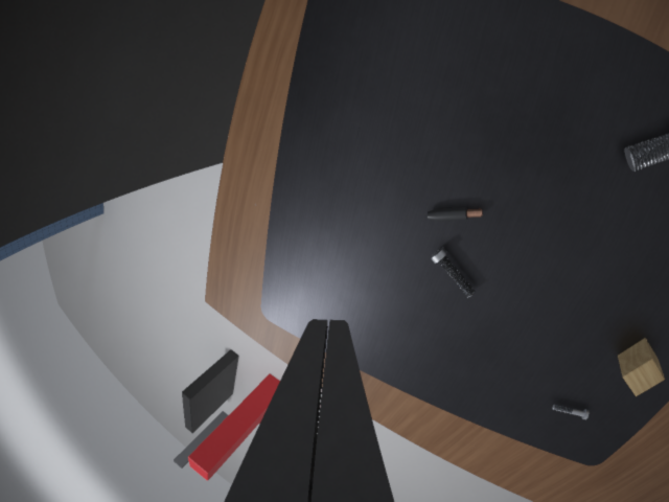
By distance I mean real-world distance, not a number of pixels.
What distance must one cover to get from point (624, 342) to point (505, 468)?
0.667 ft

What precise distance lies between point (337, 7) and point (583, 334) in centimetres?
30.9

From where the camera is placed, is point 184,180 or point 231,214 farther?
point 184,180

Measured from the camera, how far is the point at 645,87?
142 millimetres

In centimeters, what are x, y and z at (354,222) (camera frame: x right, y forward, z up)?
(1.6, 28.3, 2.3)

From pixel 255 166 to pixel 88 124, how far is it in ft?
1.132

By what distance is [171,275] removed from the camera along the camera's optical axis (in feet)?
7.079

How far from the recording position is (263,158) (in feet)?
0.995

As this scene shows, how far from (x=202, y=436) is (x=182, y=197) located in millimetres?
1816

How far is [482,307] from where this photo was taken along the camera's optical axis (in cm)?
25.7

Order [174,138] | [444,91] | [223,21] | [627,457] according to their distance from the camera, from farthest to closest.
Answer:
[174,138] → [223,21] → [627,457] → [444,91]

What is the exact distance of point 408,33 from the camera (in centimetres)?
20.6

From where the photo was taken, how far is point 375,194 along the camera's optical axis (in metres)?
0.265

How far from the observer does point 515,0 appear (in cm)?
16.3

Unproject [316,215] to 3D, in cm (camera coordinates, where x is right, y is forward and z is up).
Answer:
(-1.6, 29.9, 2.9)

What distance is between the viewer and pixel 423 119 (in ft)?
0.739
